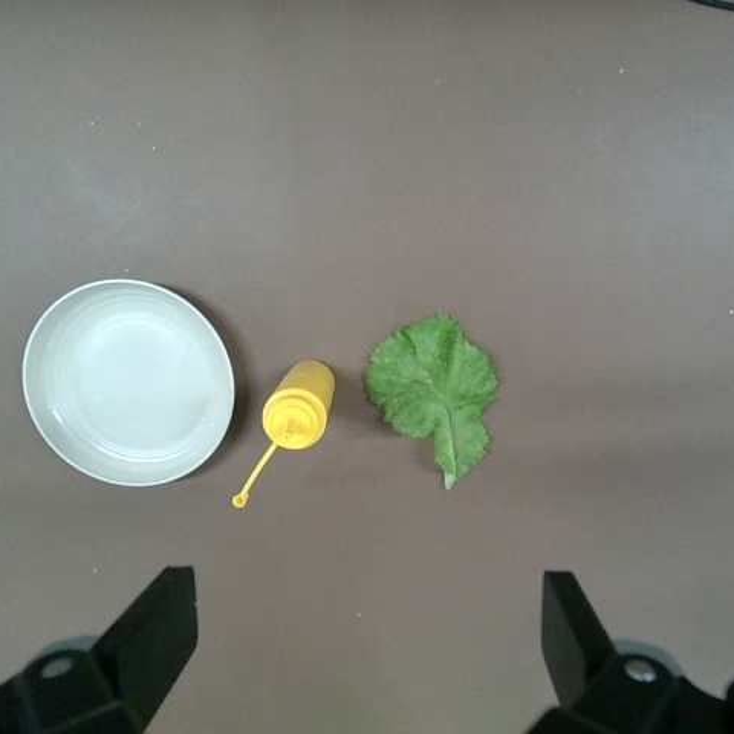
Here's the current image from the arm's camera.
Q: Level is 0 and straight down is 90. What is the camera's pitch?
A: 79°
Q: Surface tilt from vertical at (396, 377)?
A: 84°
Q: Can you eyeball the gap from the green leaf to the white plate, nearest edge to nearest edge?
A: 12.4 centimetres
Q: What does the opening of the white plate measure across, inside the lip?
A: 18.6 centimetres
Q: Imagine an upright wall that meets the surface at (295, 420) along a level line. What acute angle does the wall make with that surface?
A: 74°
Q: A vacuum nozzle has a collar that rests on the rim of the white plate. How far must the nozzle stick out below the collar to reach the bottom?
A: 1.8 centimetres
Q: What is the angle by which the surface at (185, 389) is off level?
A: 3°
